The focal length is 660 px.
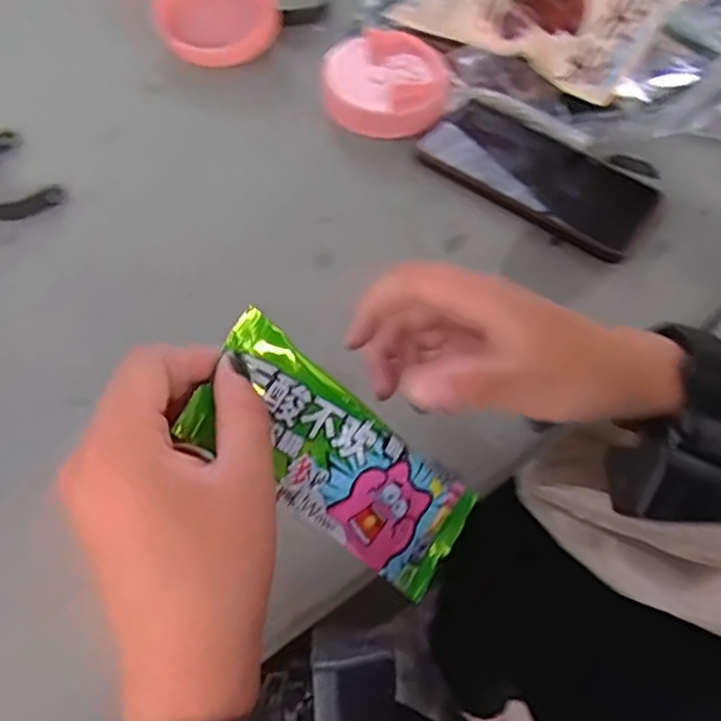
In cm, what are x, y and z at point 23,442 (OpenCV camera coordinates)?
(-18.1, 4.4, 35.2)

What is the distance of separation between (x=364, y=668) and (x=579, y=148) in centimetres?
40.3

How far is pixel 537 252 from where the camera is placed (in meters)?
0.443

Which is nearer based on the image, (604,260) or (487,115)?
(604,260)

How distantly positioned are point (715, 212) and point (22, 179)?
0.493 m

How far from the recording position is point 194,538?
0.206m

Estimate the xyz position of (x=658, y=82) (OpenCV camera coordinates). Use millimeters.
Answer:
(233, -218, 514)

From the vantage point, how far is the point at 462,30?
0.513 m

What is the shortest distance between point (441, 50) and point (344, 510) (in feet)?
1.280

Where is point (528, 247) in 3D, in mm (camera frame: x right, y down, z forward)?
(113, -76, 443)

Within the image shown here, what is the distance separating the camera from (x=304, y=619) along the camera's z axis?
0.325 metres

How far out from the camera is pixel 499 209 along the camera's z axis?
454mm

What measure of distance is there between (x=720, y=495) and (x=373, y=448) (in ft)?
0.475

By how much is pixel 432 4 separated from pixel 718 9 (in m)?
0.218

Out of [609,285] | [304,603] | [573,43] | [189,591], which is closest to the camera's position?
[189,591]

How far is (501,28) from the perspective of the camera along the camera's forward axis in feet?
1.648

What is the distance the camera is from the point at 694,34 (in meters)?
0.519

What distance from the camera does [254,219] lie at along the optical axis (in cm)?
48.2

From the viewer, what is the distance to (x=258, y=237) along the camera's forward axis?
481mm

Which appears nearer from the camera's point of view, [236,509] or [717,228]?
[236,509]

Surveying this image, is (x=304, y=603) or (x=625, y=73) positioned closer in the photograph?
(x=304, y=603)

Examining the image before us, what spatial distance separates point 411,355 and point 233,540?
0.144 metres

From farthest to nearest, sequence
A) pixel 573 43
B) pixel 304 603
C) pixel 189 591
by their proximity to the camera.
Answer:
pixel 573 43 → pixel 304 603 → pixel 189 591
